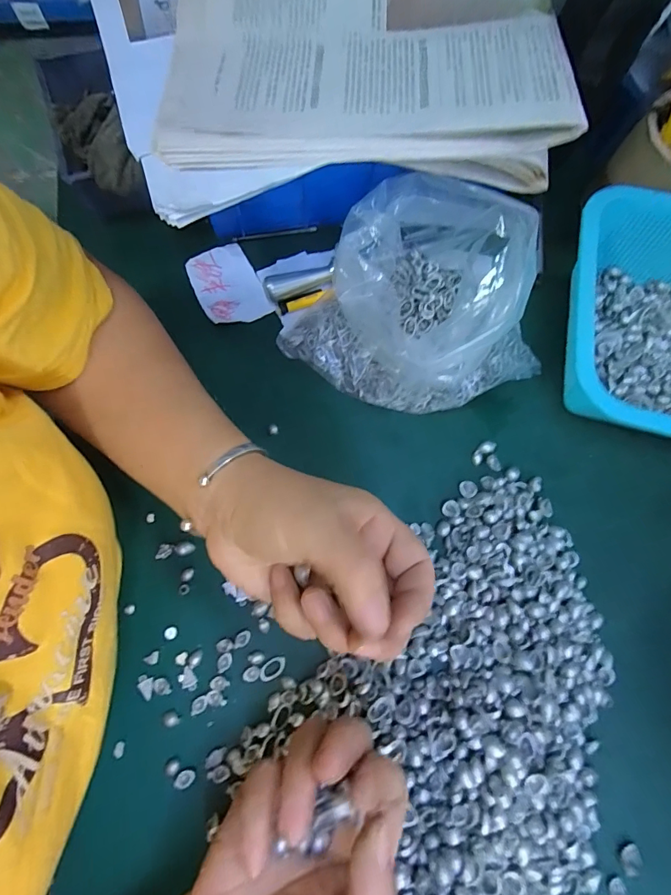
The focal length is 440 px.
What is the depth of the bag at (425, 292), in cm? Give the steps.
Endpoints: (277, 344), (528, 346)
Real size ≈ 18.8 cm
Apparent size = √((528 - 277)² + (346 - 344)²) = 251 px
Distance = focal length × real size / apparent size = 440 × 18.8 / 251 = 33.0 cm
